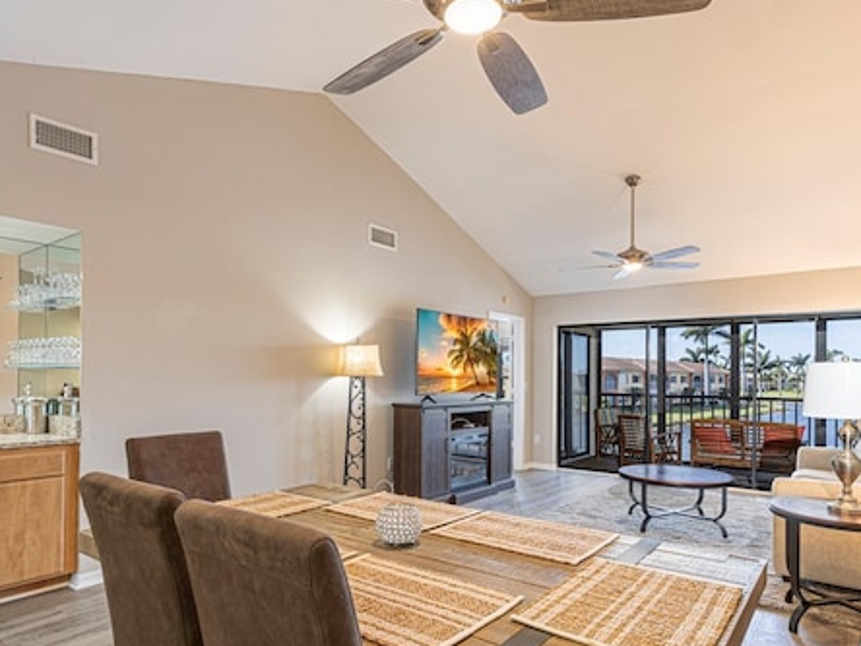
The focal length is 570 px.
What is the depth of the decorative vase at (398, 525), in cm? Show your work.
Opposite edges: (375, 525), (421, 525)
Real span ~ 14.5 cm
Apparent span = 421 - 375 = 46 px
Depth = focal length * real span / apparent span = 570 * 14.5 / 46 = 179.7 cm
